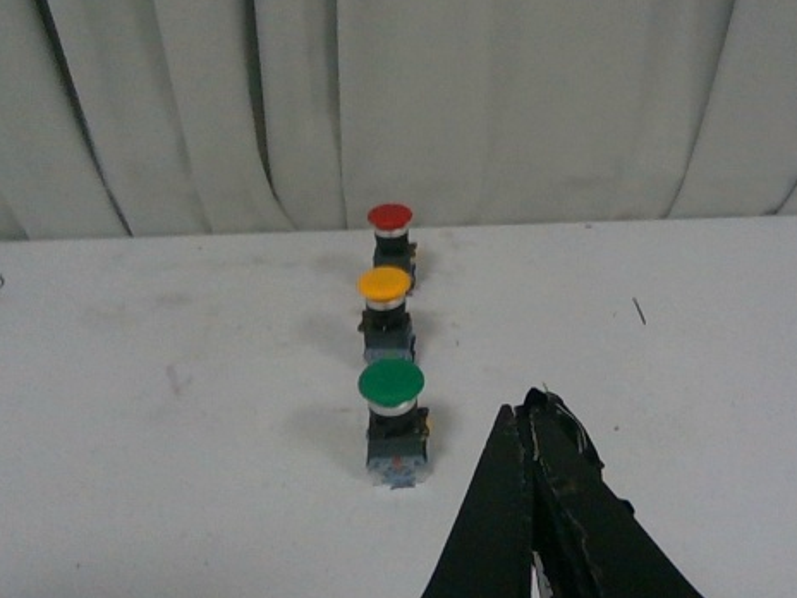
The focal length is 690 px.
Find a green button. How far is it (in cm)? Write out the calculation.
Location: (390, 384)
Opposite edges: (362, 396), (417, 368)
Size in the image = √((417 − 362)² + (396 − 368)²) = 62 px
True size ≈ 3.6 cm
Depth = focal length × true size / size in the image = 690 × 3.6 / 62 = 40.1 cm
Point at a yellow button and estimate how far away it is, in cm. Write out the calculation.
Location: (382, 286)
Opposite edges: (358, 285), (409, 285)
Size in the image = 409 − 358 = 51 px
True size ≈ 3.7 cm
Depth = focal length × true size / size in the image = 690 × 3.7 / 51 = 50.1 cm
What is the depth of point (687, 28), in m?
0.598
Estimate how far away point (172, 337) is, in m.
0.568
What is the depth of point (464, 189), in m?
0.688
